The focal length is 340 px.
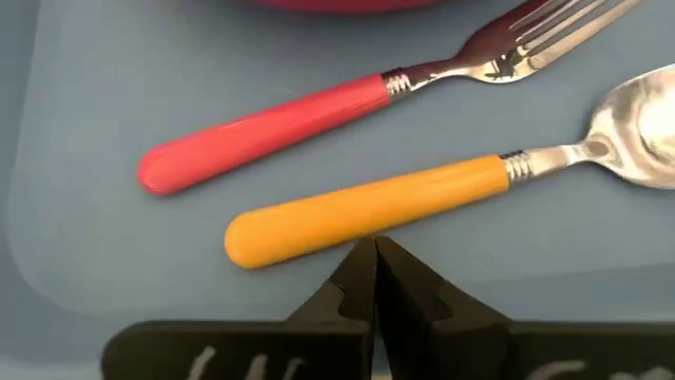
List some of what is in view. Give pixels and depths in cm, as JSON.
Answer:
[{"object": "orange-handled metal spoon", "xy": [423, 201], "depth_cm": 10.6}]

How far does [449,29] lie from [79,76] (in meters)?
0.15

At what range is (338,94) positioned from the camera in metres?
0.12

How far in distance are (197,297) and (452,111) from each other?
4.27 inches

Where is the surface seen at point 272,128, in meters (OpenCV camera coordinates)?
(-0.023, -0.021, 0.116)

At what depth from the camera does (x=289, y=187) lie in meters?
0.12

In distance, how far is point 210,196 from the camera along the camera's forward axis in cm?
12.1

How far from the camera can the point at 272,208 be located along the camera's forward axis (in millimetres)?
111

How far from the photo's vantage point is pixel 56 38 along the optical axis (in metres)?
0.14

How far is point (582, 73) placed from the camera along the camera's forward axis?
0.12m

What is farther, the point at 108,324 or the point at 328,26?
the point at 328,26

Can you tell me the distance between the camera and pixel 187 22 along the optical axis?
13.9cm

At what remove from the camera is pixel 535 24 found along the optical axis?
0.12 m

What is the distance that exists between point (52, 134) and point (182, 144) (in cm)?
6.1

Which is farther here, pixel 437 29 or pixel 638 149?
pixel 437 29

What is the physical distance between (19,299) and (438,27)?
17.2cm

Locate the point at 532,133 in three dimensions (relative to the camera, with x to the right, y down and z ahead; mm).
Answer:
(67, -20, 117)
